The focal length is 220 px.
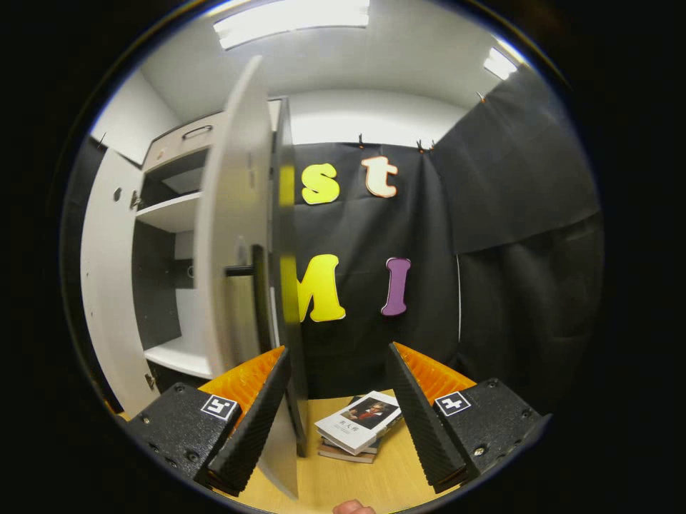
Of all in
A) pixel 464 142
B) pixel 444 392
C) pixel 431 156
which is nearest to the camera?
pixel 444 392

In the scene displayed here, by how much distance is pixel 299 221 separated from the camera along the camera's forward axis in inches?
36.67

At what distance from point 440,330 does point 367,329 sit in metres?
0.39

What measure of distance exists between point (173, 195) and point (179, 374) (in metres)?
0.81

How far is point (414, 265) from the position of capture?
0.99 m

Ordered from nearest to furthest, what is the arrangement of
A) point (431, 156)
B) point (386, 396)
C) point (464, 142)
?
point (386, 396), point (464, 142), point (431, 156)

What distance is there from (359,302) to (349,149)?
2.916 ft

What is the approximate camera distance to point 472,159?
754 millimetres

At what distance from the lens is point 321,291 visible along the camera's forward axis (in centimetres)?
90.1

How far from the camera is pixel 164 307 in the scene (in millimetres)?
567

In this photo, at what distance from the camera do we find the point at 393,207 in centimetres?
100.8

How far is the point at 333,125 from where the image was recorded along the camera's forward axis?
1048mm

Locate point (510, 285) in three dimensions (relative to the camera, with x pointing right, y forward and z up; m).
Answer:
(0.687, 0.656, -0.108)

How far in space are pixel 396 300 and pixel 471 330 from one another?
1.439 feet

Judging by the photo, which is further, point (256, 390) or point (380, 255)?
point (380, 255)

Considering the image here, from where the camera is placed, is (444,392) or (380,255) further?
(380,255)

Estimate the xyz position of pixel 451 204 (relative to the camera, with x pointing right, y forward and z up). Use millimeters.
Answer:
(568, 986, 321)

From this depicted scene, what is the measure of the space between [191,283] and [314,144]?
0.96 m

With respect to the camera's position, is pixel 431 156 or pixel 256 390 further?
pixel 431 156

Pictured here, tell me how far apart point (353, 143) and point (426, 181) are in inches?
18.05

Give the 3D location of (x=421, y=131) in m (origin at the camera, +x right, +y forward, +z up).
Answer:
(0.535, 1.115, 0.971)

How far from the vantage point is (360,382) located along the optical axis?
34.61 inches

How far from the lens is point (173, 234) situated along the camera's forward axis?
661mm
